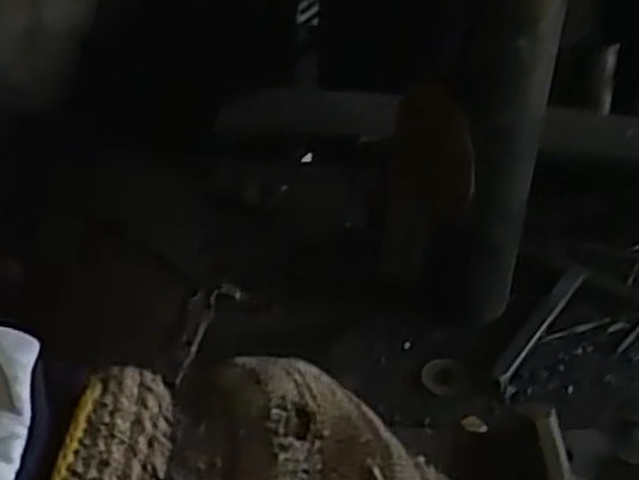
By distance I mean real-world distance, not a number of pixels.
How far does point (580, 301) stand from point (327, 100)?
0.660ft

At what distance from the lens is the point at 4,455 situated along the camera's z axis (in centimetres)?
24.5

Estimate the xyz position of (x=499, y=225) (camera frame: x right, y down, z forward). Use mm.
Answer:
(100, -8, 493)

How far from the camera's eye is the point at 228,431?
27.7 centimetres

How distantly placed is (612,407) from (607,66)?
0.297m

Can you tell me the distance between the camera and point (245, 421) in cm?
27.9

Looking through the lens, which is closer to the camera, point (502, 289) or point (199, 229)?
point (502, 289)

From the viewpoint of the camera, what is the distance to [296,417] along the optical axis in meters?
0.279

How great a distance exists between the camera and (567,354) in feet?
1.729

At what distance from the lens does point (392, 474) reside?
0.273 meters

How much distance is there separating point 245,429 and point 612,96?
1.746 feet

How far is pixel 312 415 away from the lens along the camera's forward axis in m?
0.280

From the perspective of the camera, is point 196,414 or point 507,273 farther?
point 507,273

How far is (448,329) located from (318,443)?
0.271 metres

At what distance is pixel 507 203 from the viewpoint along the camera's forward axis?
48.1cm

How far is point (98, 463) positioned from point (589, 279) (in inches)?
15.55

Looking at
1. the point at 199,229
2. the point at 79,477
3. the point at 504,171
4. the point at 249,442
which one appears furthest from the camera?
the point at 199,229

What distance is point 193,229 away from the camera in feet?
6.246

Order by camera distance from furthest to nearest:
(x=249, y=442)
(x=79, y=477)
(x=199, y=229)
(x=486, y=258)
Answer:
(x=199, y=229), (x=486, y=258), (x=249, y=442), (x=79, y=477)

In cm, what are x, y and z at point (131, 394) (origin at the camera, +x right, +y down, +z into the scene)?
(-5.8, 4.7, 27.1)

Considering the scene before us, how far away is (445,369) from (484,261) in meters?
0.067

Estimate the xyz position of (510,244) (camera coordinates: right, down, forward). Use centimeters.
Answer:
(10.8, 0.2, 50.3)

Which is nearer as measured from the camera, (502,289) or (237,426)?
(237,426)
